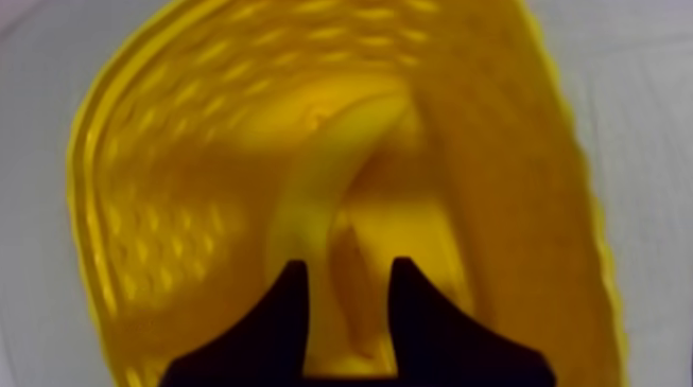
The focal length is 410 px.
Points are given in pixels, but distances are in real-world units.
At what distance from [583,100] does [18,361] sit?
0.545 meters

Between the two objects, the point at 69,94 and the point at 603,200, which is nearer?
the point at 603,200

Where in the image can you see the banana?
(331, 174)

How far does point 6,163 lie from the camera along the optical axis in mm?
306

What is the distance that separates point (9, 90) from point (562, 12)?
0.502m

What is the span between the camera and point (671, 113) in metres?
0.204

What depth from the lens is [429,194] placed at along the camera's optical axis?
23.4cm

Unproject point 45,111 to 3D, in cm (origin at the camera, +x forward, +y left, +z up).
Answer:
(29.6, 27.6, 7.6)

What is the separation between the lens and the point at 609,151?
214 millimetres

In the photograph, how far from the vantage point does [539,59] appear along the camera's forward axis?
0.225m

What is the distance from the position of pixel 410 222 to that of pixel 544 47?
0.140 m

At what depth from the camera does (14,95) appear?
0.308 metres

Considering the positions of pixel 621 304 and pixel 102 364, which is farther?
pixel 102 364

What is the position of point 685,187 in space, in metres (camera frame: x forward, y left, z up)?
(0.200, -0.220, 0.005)

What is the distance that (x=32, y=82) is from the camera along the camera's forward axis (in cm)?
30.3

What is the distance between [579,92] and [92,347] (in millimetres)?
406

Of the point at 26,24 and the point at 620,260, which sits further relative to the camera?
the point at 26,24

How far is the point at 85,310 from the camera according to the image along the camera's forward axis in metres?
0.278
